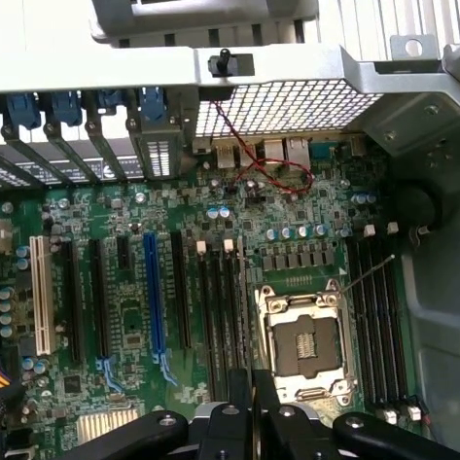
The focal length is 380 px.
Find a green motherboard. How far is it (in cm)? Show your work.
Location: (290, 241)
Endpoints: (8, 330), (377, 264)
Span in pixels = sqrt((377 - 8)^2 + (330 - 264)^2) = 375 px
True span ≈ 29.3 cm
Distance = focal length * true span / span in pixels = 380 * 29.3 / 375 = 29.7 cm
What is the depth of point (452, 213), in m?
0.265
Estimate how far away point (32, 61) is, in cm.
15.1
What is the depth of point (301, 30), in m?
0.352
